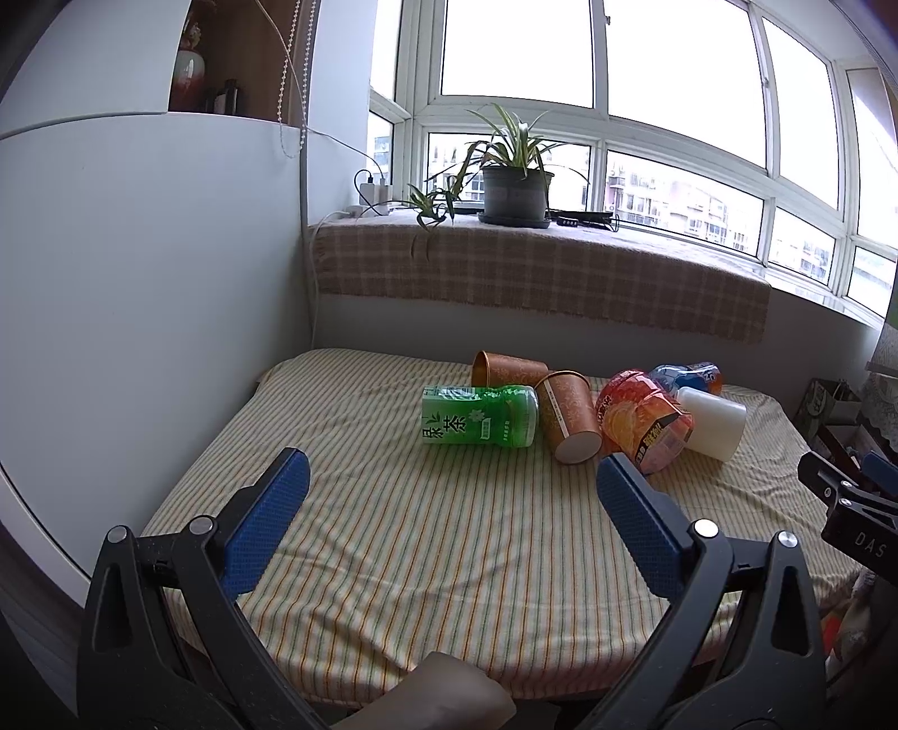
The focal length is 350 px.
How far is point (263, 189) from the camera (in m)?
0.45
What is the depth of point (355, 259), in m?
0.59
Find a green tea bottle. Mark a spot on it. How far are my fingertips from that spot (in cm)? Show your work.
Where the fingertips would meet: pixel (449, 446), depth: about 13.1 cm
Green tea bottle: pixel (477, 415), depth: about 33.3 cm
Forward = object depth - fingertip depth = 33.3 - 13.1 = 20.2 cm
Right of the fingertips: about 2.7 cm
Down from the fingertips: about 2.3 cm
Distance = sqrt(forward^2 + right^2 + down^2) = sqrt(20.2^2 + 2.7^2 + 2.3^2) = 20.5 cm
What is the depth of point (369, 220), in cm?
62.2
